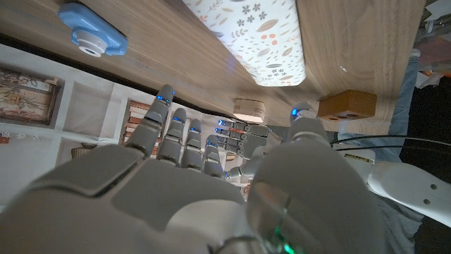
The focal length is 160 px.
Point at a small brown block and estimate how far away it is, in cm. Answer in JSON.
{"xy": [351, 106], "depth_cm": 29.4}
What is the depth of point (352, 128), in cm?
58.7
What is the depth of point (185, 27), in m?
0.219
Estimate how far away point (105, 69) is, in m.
0.505
